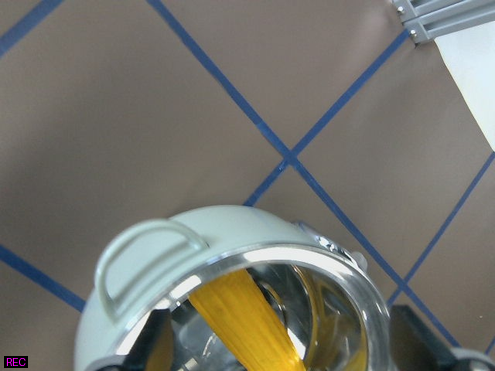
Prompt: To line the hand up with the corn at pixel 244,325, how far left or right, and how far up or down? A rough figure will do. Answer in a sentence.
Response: To center the corn at pixel 244,325 on the tool axis, the gripper moves 0.02m left and 0.06m down.

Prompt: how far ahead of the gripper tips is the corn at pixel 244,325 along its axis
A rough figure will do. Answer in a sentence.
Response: The forward distance from the fingertips along the gripper's axis to the corn at pixel 244,325 is 0.11m.

